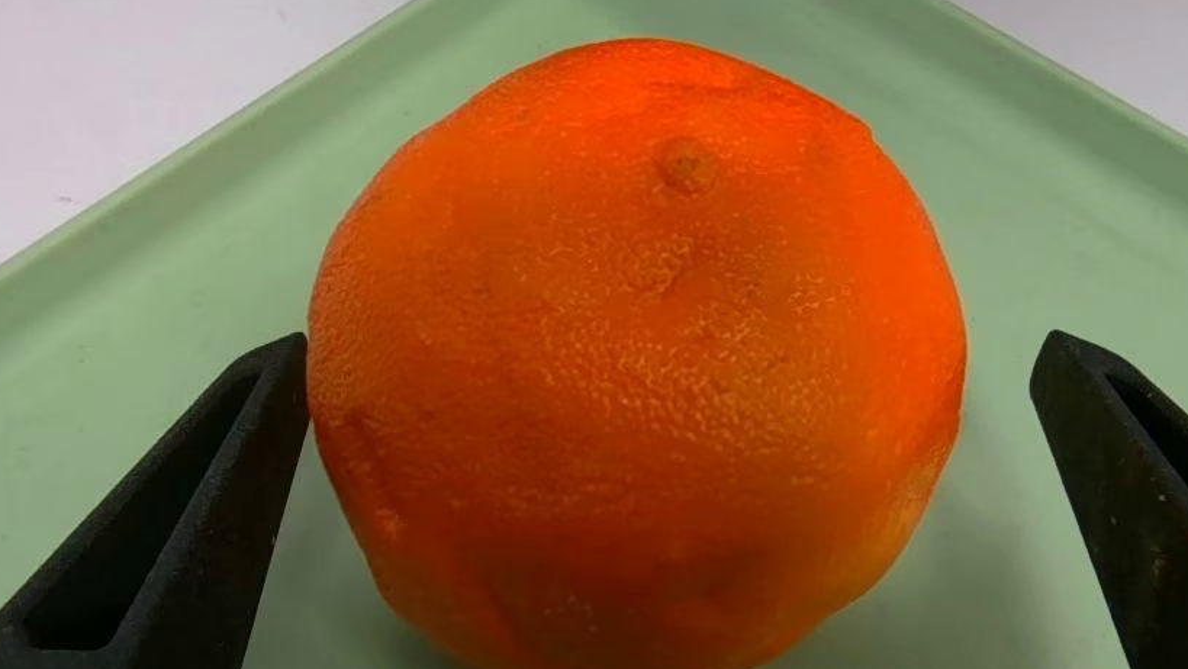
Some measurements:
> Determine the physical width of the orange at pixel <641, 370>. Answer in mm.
63 mm wide.
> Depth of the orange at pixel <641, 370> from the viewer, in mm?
I'd estimate 83 mm.
